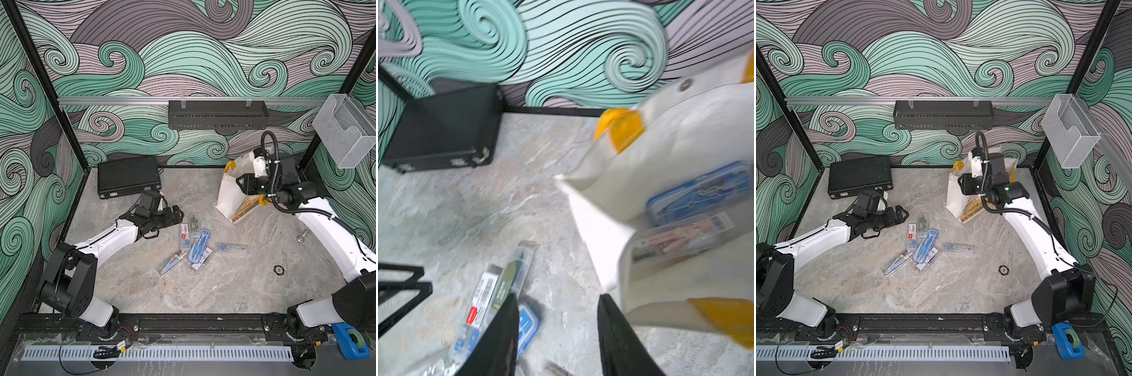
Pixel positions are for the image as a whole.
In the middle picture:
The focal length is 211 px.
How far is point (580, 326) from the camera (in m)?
0.33
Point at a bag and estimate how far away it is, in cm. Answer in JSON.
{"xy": [704, 130], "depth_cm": 24.2}
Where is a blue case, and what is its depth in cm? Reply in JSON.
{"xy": [700, 192], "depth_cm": 31.0}
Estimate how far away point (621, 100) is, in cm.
47.5
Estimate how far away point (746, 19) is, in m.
0.30
